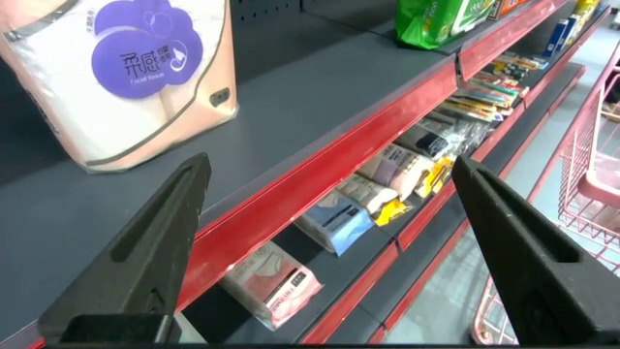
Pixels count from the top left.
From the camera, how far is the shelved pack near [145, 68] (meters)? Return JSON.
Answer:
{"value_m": 0.23}
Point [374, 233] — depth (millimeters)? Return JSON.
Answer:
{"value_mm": 744}
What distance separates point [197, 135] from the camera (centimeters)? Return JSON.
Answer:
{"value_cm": 30}
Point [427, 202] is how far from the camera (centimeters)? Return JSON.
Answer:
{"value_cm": 82}
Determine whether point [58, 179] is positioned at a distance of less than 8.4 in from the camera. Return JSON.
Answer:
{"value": false}
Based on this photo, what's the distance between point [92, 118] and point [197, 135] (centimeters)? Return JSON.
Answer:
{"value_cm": 9}
